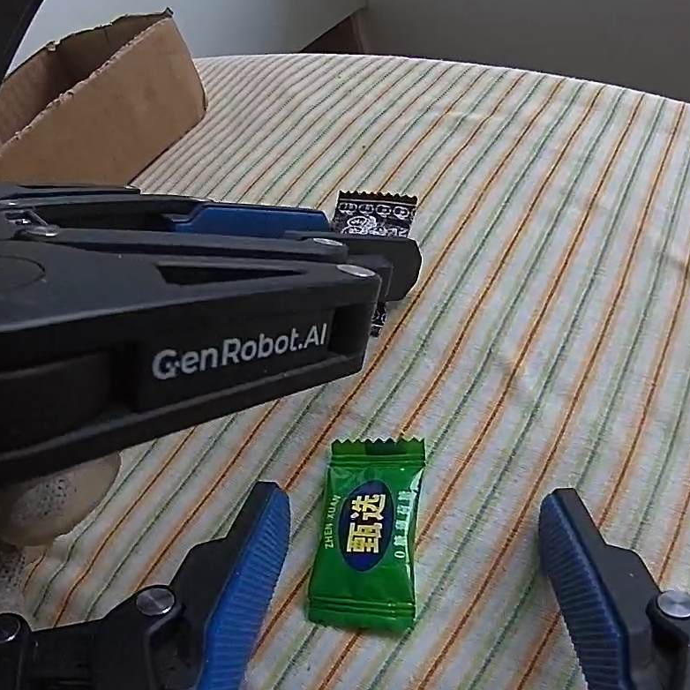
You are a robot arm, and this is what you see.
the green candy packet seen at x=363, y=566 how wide 2.2 cm
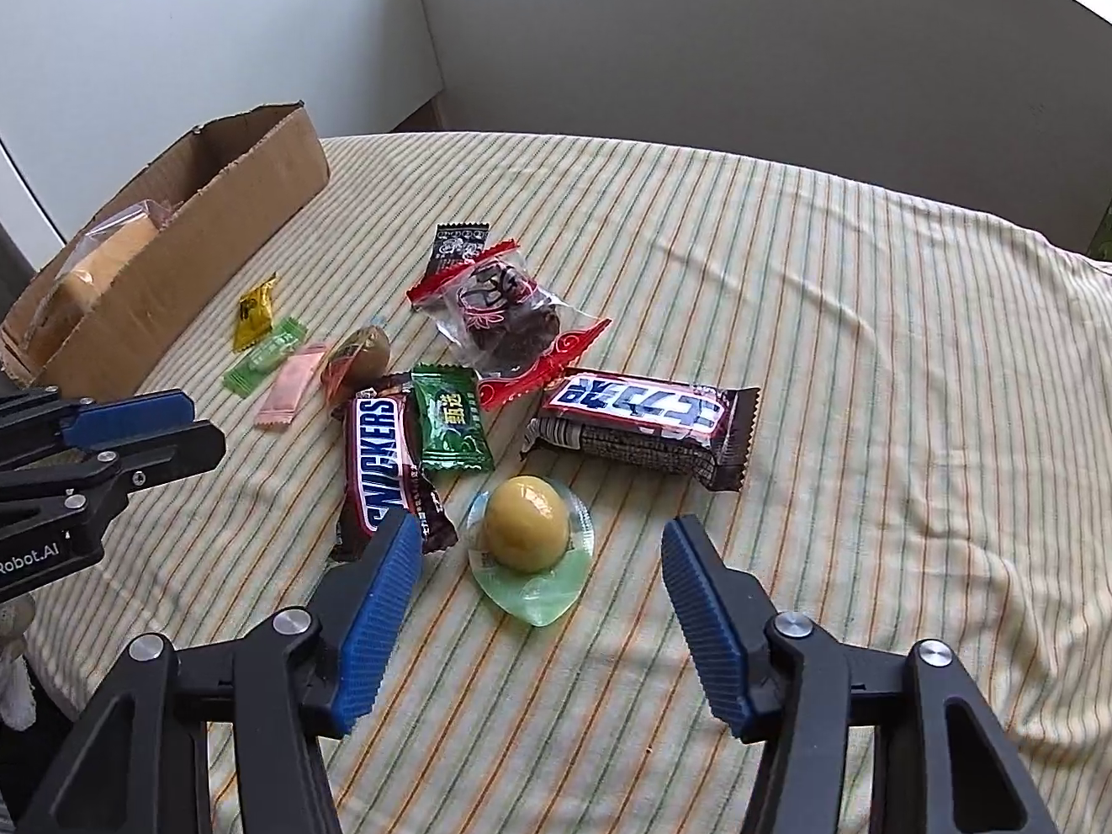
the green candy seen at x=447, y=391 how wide 2.2 cm
